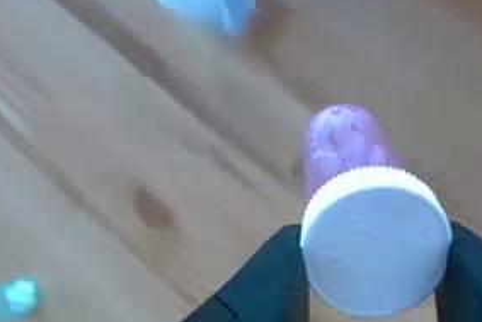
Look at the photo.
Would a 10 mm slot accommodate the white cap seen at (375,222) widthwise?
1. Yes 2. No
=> 2.
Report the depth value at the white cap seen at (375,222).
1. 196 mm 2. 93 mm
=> 2.
